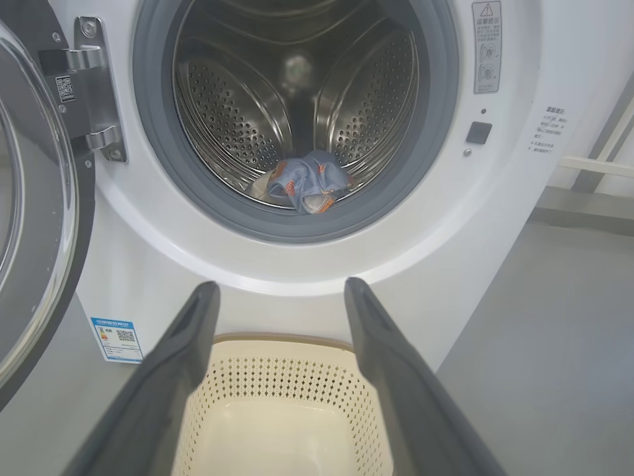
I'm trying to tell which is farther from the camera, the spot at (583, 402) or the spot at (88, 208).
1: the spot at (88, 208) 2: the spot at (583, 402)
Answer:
2: the spot at (583, 402)
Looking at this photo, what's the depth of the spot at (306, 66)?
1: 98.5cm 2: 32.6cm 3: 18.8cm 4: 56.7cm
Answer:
4: 56.7cm
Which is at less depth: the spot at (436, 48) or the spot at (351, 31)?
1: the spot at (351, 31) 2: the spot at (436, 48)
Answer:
2: the spot at (436, 48)
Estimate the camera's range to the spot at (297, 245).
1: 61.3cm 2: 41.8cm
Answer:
2: 41.8cm
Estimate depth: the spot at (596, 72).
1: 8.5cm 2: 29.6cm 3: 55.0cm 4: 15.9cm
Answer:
2: 29.6cm
